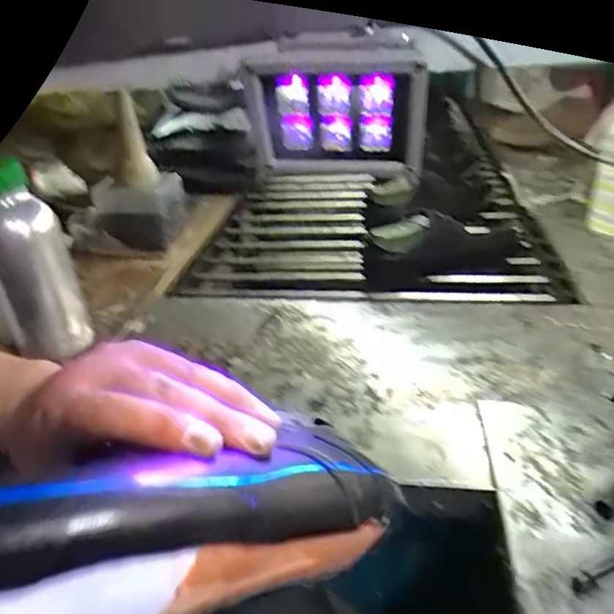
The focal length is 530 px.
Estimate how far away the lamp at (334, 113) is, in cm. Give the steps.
Edge pixels: (246, 104), (427, 104)
Physical size: about 12.7 cm
Size in the image = 427 - 246 = 181 px
Distance from the camera = focal length * physical size / size in the image = 530 * 12.7 / 181 = 37.2 cm
